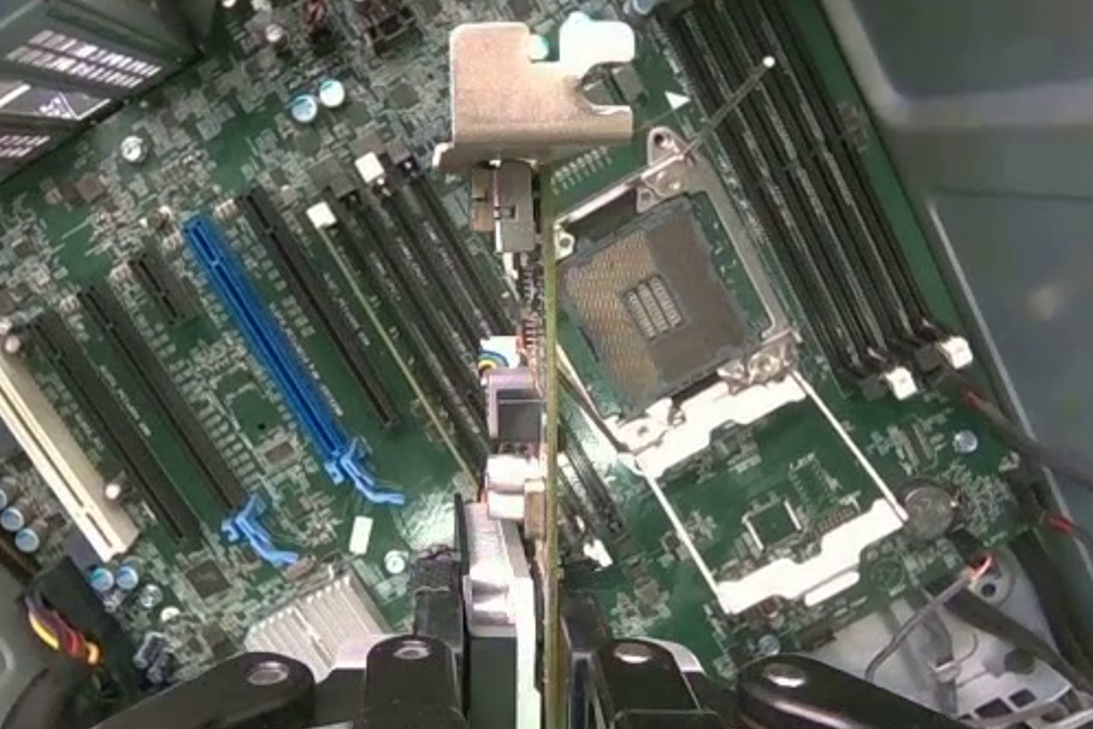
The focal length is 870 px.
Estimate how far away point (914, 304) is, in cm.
28.8
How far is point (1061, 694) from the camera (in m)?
0.321
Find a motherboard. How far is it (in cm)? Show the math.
Pixel: (218, 328)
Opposite edges: (104, 602), (860, 102)
Size in the image = sqrt((860 - 104)^2 + (602 - 102)^2) = 906 px
True size: about 30.6 cm
Depth = focal length * true size / size in the image = 870 * 30.6 / 906 = 29.4 cm
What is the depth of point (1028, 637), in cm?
33.2
